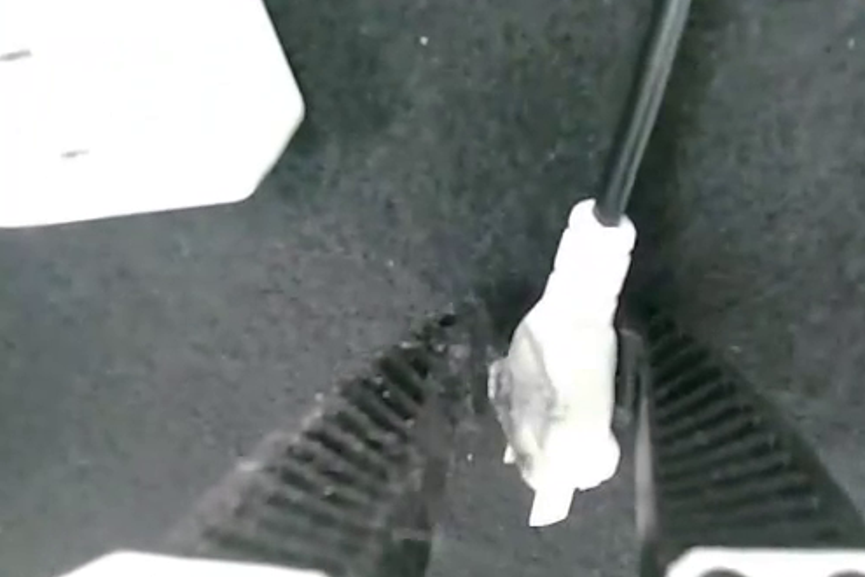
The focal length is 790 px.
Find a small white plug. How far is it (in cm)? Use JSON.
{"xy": [553, 397], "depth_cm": 11.1}
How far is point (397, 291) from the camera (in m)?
0.12
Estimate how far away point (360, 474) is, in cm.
9.2
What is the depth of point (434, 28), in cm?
9.6
